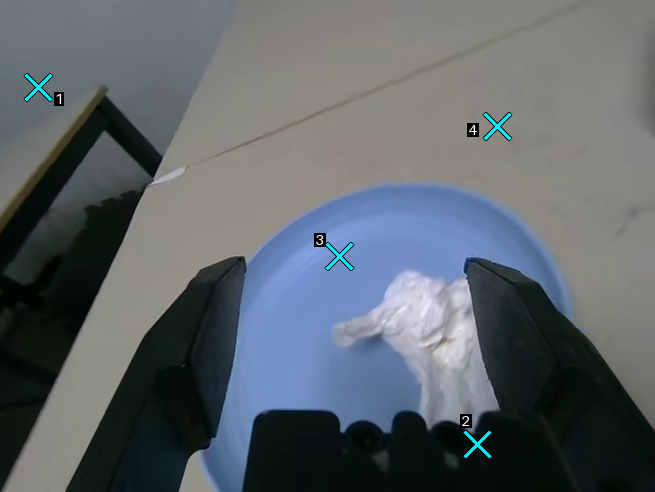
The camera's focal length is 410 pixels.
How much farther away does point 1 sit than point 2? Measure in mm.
Compared with point 2, point 1 is farther from the lens by 1442 mm.
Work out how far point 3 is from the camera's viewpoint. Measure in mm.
Point 3 is at a depth of 256 mm.
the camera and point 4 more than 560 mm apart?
no
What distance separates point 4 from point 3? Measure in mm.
As the crow flies, point 4 to point 3 is 143 mm.
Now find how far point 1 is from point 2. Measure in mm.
distance from point 2 to point 1 is roughly 1927 mm
